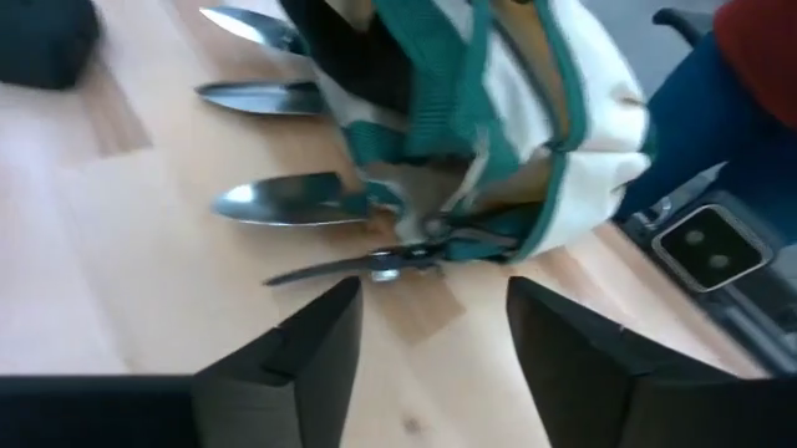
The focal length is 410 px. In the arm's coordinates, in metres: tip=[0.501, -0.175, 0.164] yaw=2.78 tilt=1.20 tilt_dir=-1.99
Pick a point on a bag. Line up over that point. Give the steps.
Bag: at (480, 88)
Where the gripper would land: (402, 418)
Gap right in the image: about 0.011 m
Gap up in the image: about 0.059 m
Image right, in the arm's axes = (cos(yaw), sin(yaw)) = (cos(2.78), sin(2.78)) = (-0.935, 0.354)
Image up, in the arm's axes = (-sin(yaw), cos(yaw)) = (-0.354, -0.935)
Move = gap right * image right + gap up * image up = 0.011 * (-0.935, 0.354) + 0.059 * (-0.354, -0.935) = (-0.031, -0.051) m
Target = tip + move = (0.501, -0.175) + (-0.031, -0.051) = (0.470, -0.226) m
Length of the move = sqrt((-0.031)^2 + (-0.051)^2) = 0.060 m
Lined up to begin with (within 0.02 m)? 0.060 >= 0.02, so no
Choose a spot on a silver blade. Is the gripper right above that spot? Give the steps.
Silver blade: at (255, 97)
Where the gripper would land: (402, 418)
Gap right in the image: about -0.094 m
Gap up in the image: about 0.160 m
Image right, in the arm's axes = (cos(yaw), sin(yaw)) = (cos(2.78), sin(2.78)) = (-0.935, 0.354)
Image up, in the arm's axes = (-sin(yaw), cos(yaw)) = (-0.354, -0.935)
Move = gap right * image right + gap up * image up = -0.094 * (-0.935, 0.354) + 0.160 * (-0.354, -0.935) = (0.031, -0.183) m
Target = tip + move = (0.501, -0.175) + (0.031, -0.183) = (0.532, -0.358) m
Length of the move = sqrt(0.031^2 + (-0.183)^2) = 0.186 m
Lined up (within 0.02 m)? 0.186 >= 0.02, so no
